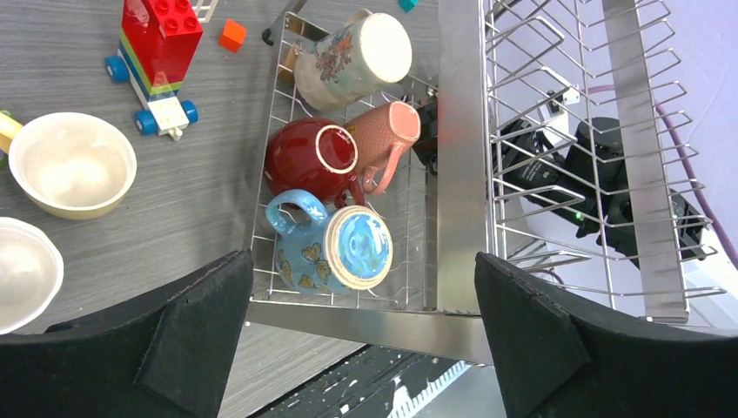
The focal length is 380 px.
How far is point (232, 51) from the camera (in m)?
0.504
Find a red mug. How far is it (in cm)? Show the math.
Location: (311, 148)
Edge pixels: (266, 149), (354, 167)
Size in the image = √((354 − 266)² + (167 − 149)²) = 90 px
Physical size ≈ 10.2 cm
Depth = focal length × physical size ÷ size in the image = 380 × 10.2 ÷ 90 = 43.1 cm
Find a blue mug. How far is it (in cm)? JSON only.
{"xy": [334, 247], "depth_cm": 35.4}
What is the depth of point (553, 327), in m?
0.086
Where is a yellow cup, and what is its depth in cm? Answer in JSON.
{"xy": [70, 152], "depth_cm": 35.1}
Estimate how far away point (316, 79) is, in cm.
46.3
